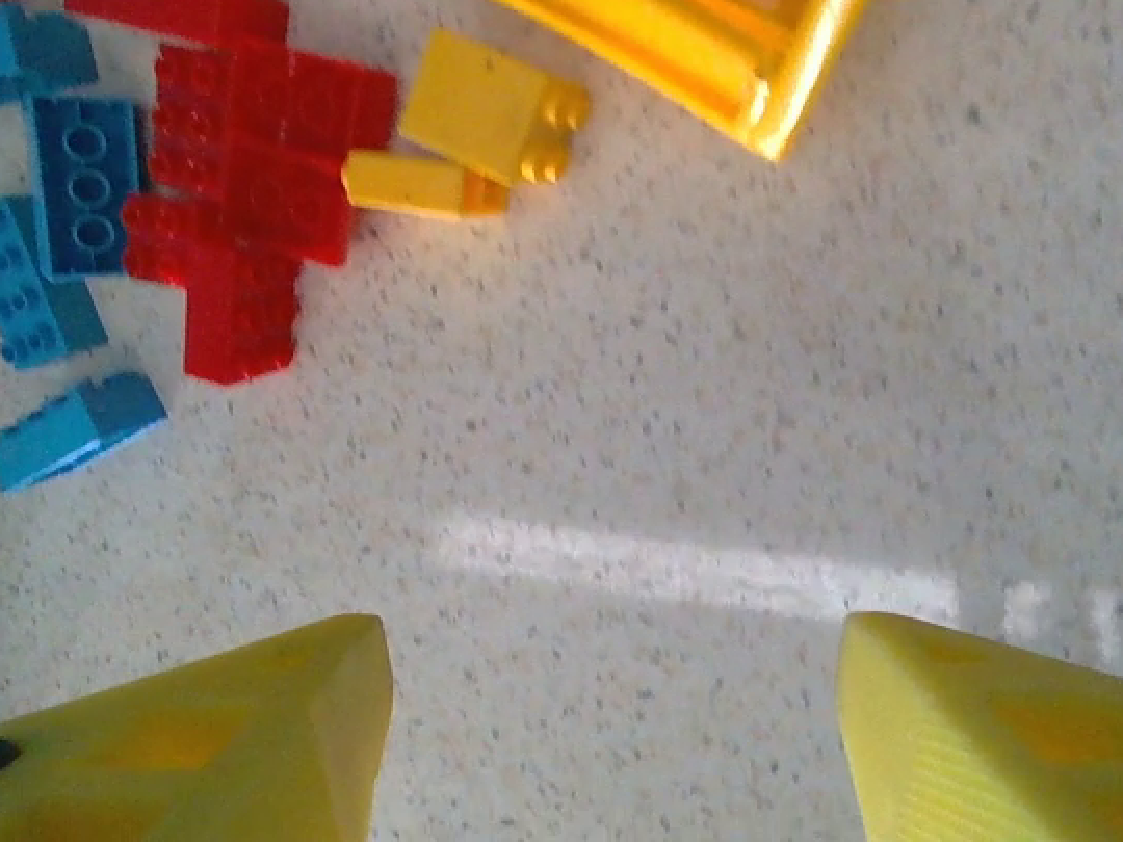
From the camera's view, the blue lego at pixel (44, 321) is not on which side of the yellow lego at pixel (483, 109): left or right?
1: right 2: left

1

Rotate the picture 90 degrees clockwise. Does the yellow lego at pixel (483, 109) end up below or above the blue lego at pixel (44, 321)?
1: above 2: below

2

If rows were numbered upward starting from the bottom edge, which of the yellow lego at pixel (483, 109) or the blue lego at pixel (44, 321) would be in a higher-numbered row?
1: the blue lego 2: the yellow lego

2

